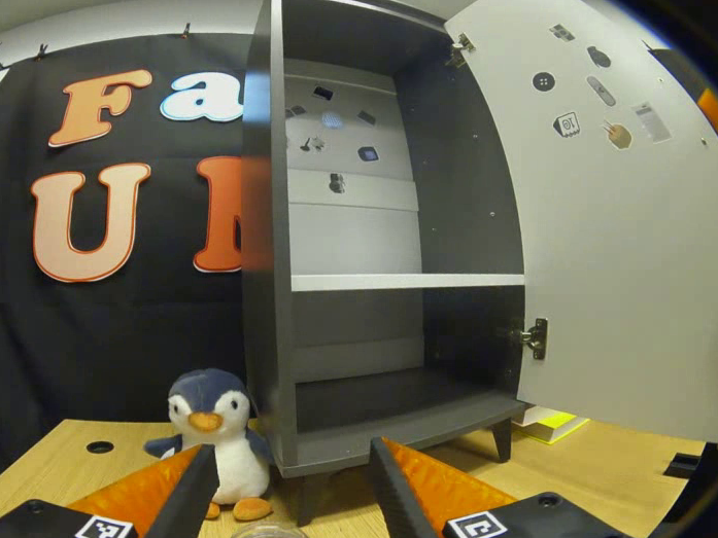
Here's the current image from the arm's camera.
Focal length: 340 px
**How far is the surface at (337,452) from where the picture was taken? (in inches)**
I'd say 11.6 inches.

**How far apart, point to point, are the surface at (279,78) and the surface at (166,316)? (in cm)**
Around 55.2 centimeters.

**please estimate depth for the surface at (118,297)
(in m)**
Roughly 0.540 meters from the viewpoint.

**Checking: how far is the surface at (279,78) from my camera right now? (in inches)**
I'd estimate 11.0 inches.

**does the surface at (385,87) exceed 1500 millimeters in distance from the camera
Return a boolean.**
False

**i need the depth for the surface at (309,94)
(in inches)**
It's roughly 24.9 inches from the lens.

